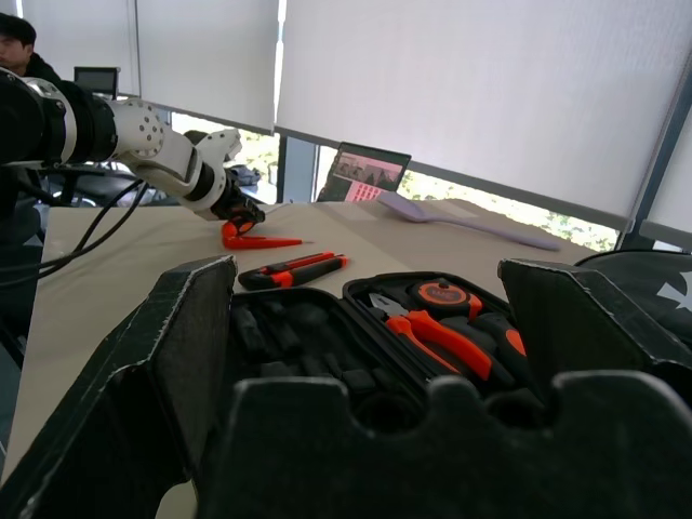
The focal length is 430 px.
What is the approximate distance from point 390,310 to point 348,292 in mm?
41

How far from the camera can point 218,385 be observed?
8.3 centimetres

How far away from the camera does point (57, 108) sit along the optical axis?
304mm

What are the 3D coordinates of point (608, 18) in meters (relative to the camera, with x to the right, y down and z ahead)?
(0.500, -0.447, 0.814)

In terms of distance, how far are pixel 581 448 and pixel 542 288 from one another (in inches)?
1.83

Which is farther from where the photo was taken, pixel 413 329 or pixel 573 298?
pixel 413 329

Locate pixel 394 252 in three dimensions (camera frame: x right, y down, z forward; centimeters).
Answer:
(6.6, -0.2, 57.9)

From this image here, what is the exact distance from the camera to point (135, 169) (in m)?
0.40

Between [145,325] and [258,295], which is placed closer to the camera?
[145,325]

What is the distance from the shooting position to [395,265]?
535 millimetres

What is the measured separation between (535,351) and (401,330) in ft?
0.81

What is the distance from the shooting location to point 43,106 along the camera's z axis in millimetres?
296

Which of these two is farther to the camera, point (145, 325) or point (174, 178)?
point (174, 178)

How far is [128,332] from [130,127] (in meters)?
0.36

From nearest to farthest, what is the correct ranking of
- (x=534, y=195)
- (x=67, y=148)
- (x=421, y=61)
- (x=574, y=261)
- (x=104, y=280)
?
1. (x=67, y=148)
2. (x=104, y=280)
3. (x=574, y=261)
4. (x=534, y=195)
5. (x=421, y=61)

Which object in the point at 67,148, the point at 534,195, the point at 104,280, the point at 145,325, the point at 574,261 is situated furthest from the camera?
the point at 534,195

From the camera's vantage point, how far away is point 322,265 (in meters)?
0.48

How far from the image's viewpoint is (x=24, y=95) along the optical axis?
0.918ft

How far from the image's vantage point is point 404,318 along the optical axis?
34.7cm

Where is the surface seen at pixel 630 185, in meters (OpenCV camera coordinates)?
(0.543, -0.129, 0.811)

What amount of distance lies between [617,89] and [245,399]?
0.99 metres

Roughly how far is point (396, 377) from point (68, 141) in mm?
293

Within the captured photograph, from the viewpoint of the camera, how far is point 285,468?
0.04 m
